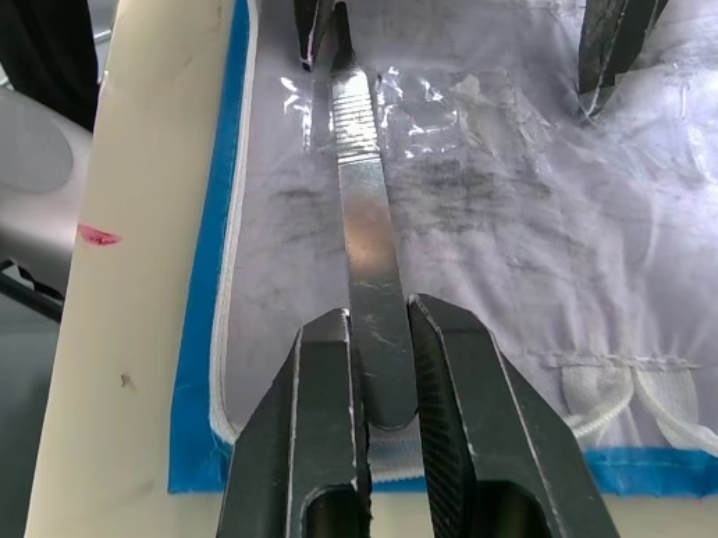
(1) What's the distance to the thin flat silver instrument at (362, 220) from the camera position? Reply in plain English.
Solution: The distance between the lens and the thin flat silver instrument at (362, 220) is 4.2 in.
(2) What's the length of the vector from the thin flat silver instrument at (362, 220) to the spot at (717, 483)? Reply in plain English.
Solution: Measured in 3D, the distance from the thin flat silver instrument at (362, 220) to the spot at (717, 483) is 3.0 in.
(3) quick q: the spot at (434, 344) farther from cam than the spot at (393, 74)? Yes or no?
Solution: no
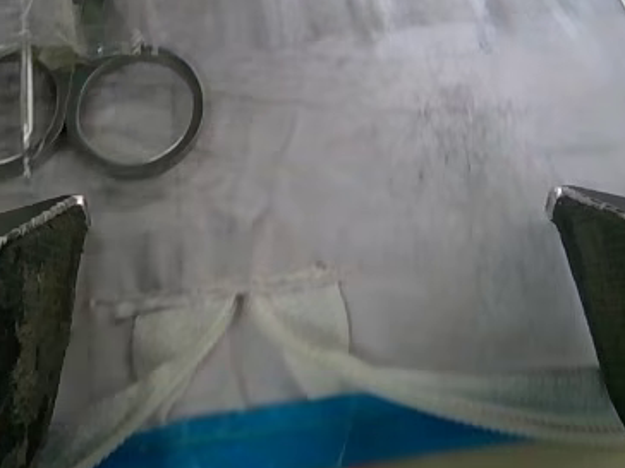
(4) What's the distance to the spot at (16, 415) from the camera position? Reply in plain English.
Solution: The distance between the lens and the spot at (16, 415) is 2.8 in.
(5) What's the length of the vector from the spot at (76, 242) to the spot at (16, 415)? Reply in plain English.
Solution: Measured in 3D, the distance from the spot at (76, 242) to the spot at (16, 415) is 1.1 in.
